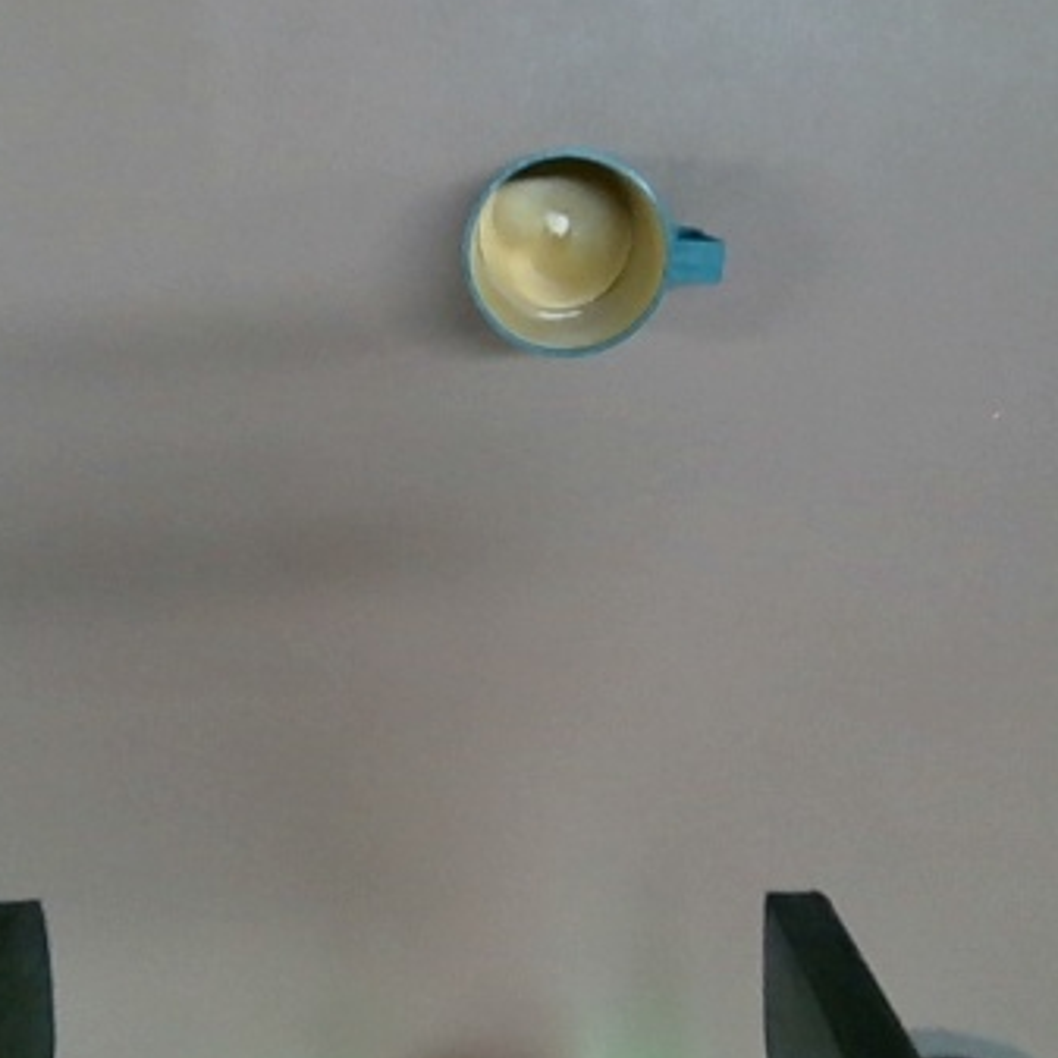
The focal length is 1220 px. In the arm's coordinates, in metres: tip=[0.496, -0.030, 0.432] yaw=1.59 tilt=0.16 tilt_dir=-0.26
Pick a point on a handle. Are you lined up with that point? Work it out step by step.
Handle: pixel (701, 252)
Where the gripper would land: (495, 355)
Error right in the image ~ 0.089 m
Error up in the image ~ 0.054 m
Image right, in the arm's axes = (cos(yaw), sin(yaw)) = (cos(1.59), sin(1.59)) = (-0.019, 1.000)
Image up, in the arm's axes = (-sin(yaw), cos(yaw)) = (-1.000, -0.019)
Move = error right * image right + error up * image up = 0.089 * (-0.019, 1.000) + 0.054 * (-1.000, -0.019) = (-0.056, 0.088) m
Target = tip + move = (0.496, -0.030) + (-0.056, 0.088) = (0.440, 0.058) m
Length of the move = sqrt((-0.056)**2 + 0.088**2) = 0.104 m
Lined up (within 0.02 m)? 0.104 >= 0.02, so no
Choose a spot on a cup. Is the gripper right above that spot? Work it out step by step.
Cup: pixel (576, 249)
Where the gripper would land: (495, 355)
Error right in the image ~ 0.039 m
Error up in the image ~ 0.051 m
Image right, in the arm's axes = (cos(yaw), sin(yaw)) = (cos(1.59), sin(1.59)) = (-0.019, 1.000)
Image up, in the arm's axes = (-sin(yaw), cos(yaw)) = (-1.000, -0.019)
Move = error right * image right + error up * image up = 0.039 * (-0.019, 1.000) + 0.051 * (-1.000, -0.019) = (-0.052, 0.038) m
Target = tip + move = (0.496, -0.030) + (-0.052, 0.038) = (0.444, 0.008) m
Length of the move = sqrt((-0.052)**2 + 0.038**2) = 0.064 m
Lined up (within 0.02 m)? 0.064 >= 0.02, so no
